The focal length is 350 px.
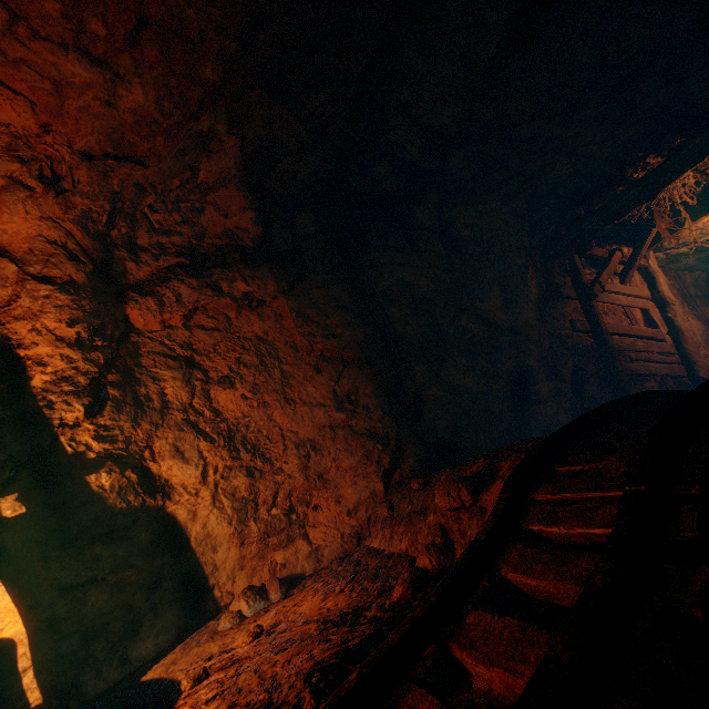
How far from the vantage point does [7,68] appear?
8.38 ft

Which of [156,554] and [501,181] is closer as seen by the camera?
[156,554]

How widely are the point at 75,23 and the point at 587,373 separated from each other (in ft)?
27.5

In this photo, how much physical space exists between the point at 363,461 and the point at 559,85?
5.28 meters

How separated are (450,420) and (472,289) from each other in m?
2.78

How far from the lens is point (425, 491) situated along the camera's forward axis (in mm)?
3180

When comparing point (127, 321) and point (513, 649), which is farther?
point (127, 321)

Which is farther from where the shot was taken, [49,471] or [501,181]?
[501,181]

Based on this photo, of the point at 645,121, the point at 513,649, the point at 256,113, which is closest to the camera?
the point at 513,649

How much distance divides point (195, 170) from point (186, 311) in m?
1.64

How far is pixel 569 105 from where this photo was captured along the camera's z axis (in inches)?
190

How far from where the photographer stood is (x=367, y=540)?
3.65 metres

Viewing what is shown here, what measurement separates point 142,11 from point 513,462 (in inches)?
168

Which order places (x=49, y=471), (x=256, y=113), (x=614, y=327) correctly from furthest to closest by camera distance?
(x=614, y=327)
(x=256, y=113)
(x=49, y=471)

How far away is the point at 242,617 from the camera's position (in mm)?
3182

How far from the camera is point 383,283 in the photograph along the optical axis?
5.47 meters

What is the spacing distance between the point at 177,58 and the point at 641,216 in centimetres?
860

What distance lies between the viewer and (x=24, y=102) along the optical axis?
2.72 meters

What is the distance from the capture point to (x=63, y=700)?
2879 millimetres

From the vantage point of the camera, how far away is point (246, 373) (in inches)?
163

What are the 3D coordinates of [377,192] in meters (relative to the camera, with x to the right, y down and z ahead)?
(0.38, -2.71, 5.93)

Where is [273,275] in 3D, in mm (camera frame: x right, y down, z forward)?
(-1052, -1023, 4578)

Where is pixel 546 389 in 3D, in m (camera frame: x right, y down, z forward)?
(3.38, 0.61, 6.24)
